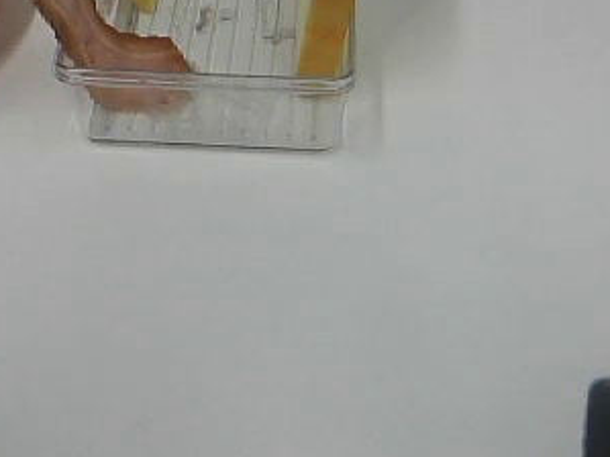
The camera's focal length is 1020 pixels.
What is the Euclidean distance between the spot at pixel <82, 119> and the spot at pixel <166, 176>?
A: 2 inches
B: 3 inches
C: 6 inches
-> A
From this vantage point, how far off is the spot at pixel <82, 119>?
A: 34 inches
B: 63 inches
C: 10 inches
D: 18 inches
-> D
Work out how far the spot at pixel <166, 176> is from the camera's viewpoint.
A: 8 inches
B: 27 inches
C: 18 inches
D: 12 inches
-> C
Can you tell how far the spot at pixel <11, 335> is from the camera?
A: 9 inches
B: 16 inches
-> B
